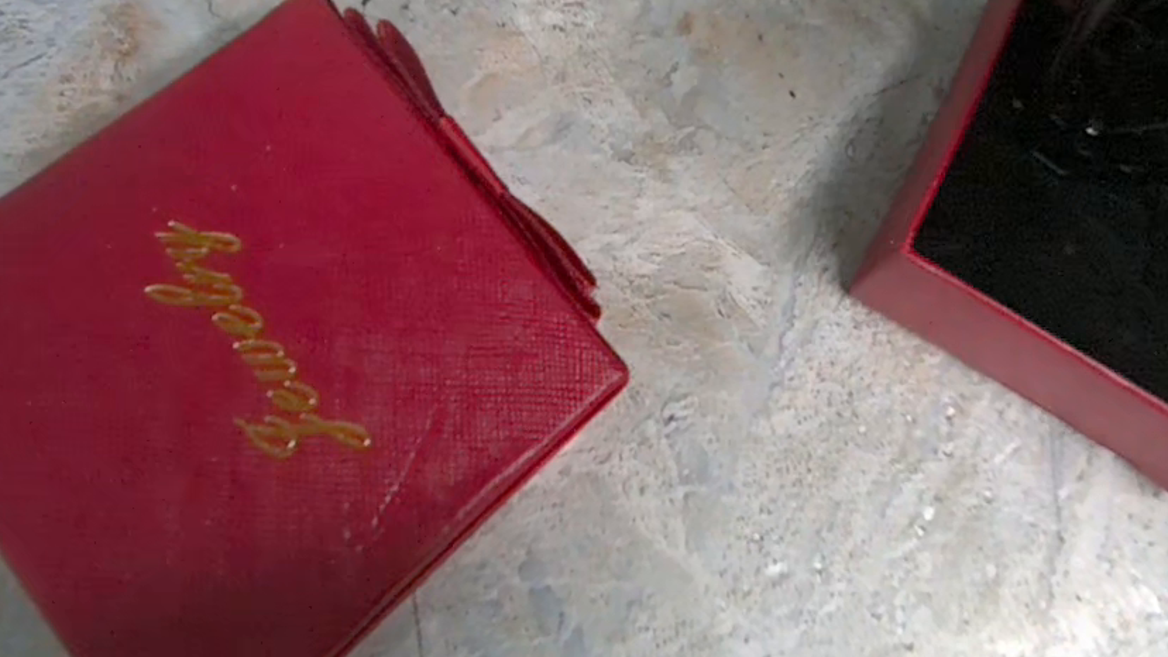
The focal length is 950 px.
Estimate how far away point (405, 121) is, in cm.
16.1
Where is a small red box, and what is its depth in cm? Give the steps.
Location: (233, 365)
Edges: (97, 134), (411, 587)
Apparent size = √((411 − 97)² + (587 − 134)²) = 551 px
Real size ≈ 8.3 cm
Depth = focal length × real size ÷ apparent size = 950 × 8.3 ÷ 551 = 14.3 cm
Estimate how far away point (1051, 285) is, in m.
0.205
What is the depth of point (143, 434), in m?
0.142
